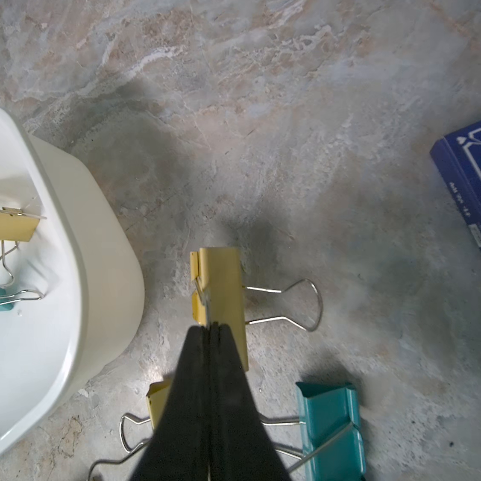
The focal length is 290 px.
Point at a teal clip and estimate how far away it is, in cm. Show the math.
Location: (327, 405)
Opposite edges: (301, 431), (360, 433)
Apparent size = √((360 − 301)² + (433 − 431)²) = 59 px
Actual size ≈ 2.4 cm
Distance from the camera = focal length × actual size / apparent size = 290 × 2.4 / 59 = 11.8 cm
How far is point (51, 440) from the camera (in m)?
0.19
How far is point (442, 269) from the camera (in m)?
0.12
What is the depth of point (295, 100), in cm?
15.7
